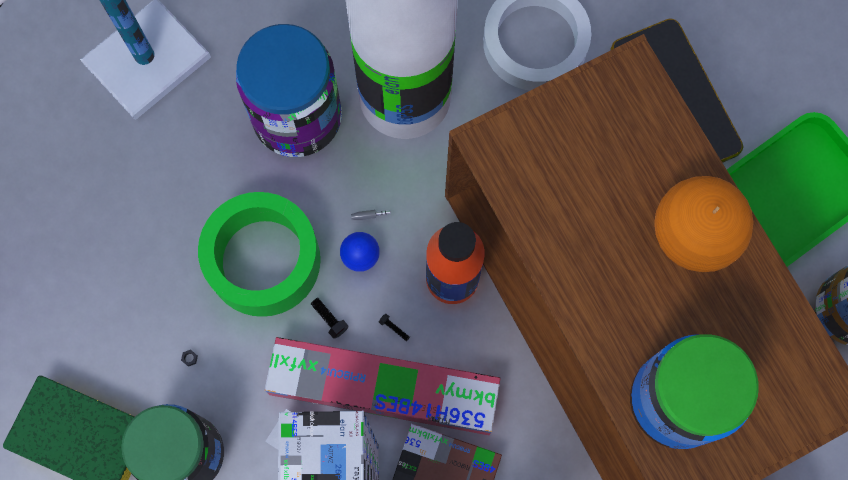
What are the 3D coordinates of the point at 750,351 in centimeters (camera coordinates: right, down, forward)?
(24.5, 8.4, 88.6)

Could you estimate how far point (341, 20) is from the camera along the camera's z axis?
1.148 metres

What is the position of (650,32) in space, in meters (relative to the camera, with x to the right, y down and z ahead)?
(0.218, -0.200, 1.137)

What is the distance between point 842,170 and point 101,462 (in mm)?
724

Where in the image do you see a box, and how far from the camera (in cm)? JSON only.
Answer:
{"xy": [383, 386], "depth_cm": 102.3}

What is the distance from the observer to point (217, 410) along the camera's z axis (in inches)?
41.53

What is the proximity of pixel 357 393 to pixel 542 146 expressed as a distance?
27.3 cm

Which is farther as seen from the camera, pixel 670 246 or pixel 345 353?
pixel 345 353

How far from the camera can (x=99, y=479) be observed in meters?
1.007

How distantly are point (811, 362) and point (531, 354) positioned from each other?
0.267m

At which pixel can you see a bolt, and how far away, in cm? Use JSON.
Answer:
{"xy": [330, 319], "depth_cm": 106.5}

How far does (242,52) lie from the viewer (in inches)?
39.60

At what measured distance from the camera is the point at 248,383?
106.1cm

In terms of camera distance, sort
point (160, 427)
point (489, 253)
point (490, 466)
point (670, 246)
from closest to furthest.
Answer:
point (670, 246), point (160, 427), point (490, 466), point (489, 253)

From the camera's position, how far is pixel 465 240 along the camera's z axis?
946mm

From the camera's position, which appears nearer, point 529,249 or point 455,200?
point 529,249

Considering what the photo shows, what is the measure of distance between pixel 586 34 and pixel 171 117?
402 millimetres

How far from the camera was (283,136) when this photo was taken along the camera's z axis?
1.051 meters

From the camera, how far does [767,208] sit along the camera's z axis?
1099 mm
